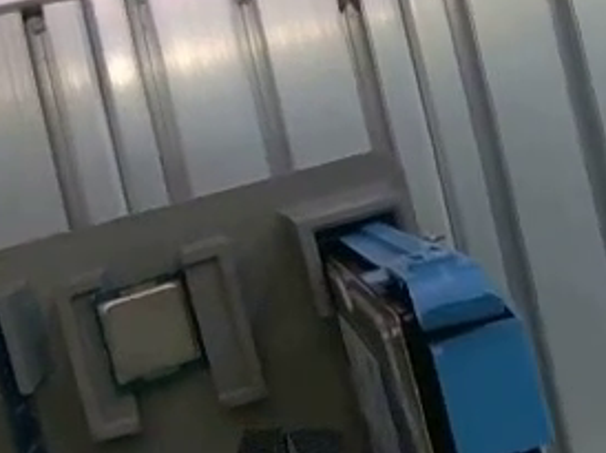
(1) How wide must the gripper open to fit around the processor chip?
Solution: Around 3.2 cm, I'd say.
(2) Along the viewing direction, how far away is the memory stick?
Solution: Estimated at 31.6 cm.
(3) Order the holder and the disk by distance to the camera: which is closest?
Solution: The nearer one is the disk.
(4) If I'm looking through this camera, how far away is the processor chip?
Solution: Its depth is about 31.6 cm.
